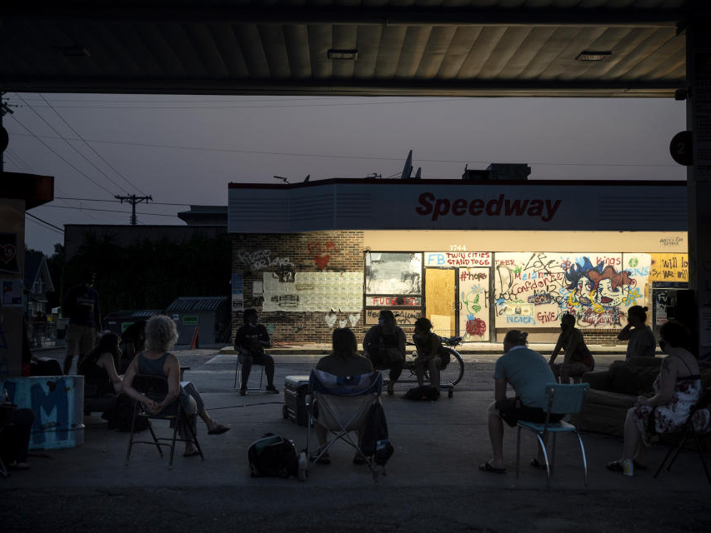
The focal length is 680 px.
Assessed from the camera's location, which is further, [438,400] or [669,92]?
[669,92]

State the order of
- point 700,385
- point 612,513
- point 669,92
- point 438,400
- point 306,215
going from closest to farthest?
point 612,513, point 700,385, point 438,400, point 669,92, point 306,215

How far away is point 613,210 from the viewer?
21.9 m

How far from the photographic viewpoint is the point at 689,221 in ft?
39.4

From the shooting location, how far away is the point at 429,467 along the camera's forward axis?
6.89 m

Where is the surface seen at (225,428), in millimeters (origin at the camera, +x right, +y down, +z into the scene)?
(-1617, 2017, 8466)

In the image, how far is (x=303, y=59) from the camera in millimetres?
15457

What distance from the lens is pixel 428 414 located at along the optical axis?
10176mm

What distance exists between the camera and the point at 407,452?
756cm

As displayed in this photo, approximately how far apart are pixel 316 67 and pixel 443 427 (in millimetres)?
9872

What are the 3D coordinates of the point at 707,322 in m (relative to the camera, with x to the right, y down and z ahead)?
(5.93, 0.95, 11.45)

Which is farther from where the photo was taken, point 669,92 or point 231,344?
point 231,344

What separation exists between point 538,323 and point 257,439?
52.6 ft

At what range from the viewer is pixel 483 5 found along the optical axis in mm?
12774

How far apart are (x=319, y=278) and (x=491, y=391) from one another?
10517 millimetres

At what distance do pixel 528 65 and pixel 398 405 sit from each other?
29.1 ft

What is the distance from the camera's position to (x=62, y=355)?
71.0ft

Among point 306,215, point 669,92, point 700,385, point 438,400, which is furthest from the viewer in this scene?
point 306,215

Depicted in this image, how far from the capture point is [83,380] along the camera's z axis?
308 inches

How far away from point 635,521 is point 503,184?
17488 mm

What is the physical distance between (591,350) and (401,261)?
21.6 feet

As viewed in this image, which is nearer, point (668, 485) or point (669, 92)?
point (668, 485)

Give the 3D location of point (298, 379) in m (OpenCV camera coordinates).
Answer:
(-0.77, 1.54, 9.28)
